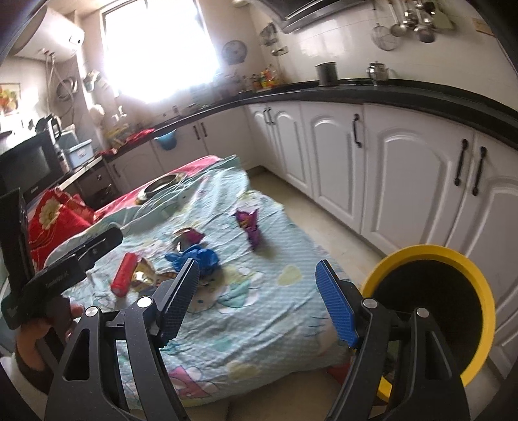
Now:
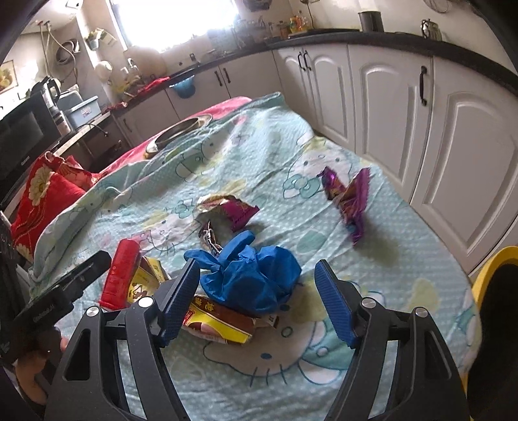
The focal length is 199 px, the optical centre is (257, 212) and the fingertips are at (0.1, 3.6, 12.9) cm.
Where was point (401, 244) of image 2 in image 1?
[280, 248]
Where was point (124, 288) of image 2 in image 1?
[129, 276]
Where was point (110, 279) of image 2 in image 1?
[119, 272]
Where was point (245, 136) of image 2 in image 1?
[206, 192]
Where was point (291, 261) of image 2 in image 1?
[214, 256]
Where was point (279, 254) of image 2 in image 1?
[208, 252]
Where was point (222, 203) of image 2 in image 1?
[185, 231]
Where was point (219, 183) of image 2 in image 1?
[187, 222]
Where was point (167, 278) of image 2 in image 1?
[155, 268]
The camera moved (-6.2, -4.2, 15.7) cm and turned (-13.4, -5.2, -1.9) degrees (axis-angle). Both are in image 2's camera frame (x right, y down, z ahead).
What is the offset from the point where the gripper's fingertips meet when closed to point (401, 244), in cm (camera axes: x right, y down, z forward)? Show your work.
Same point in image 1: (280, 248)
Lens distortion: too large to triangulate
Estimated depth ≈ 13.6 cm
Right of the camera ≈ 12.3 cm
Down from the camera ≈ 2.7 cm
Offset = (right, down, depth) - fingertips = (12.3, 2.7, 13.6) - (0.1, 3.6, 12.9) = (12.2, -0.9, 0.7) cm
Between the fingers? no
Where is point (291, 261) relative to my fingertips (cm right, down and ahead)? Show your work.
Same point in image 1: (214, 256)
Lens distortion: small
With the camera's turn undone = (214, 256) rotated by (13.4, 5.2, 1.9) degrees = (233, 207)
Shift in x = 233 - 291 = -58 px
Pixels from centre = 233 - 257 = -24 px
Depth = (focal length · move right - pixels from centre · move ahead) / shift = (199 · (-6.2) - (-24) · 15.7) / (-58) = (-1233.8 - (-376.8)) / (-58) = -857 / (-58) = 14.8 cm
Right of the camera = (x - centre x) · depth / focal length = (291 - 257) · 14.8 / 199 = 2.5 cm
Down from the camera = (y - centre y) · depth / focal length = (261 - 212) · 14.8 / 199 = 3.6 cm
Offset = (right, down, depth) - fingertips = (2.5, 3.6, 14.8) - (0.1, 3.6, 12.9) = (2.4, 0.0, 1.9) cm
Between the fingers? no
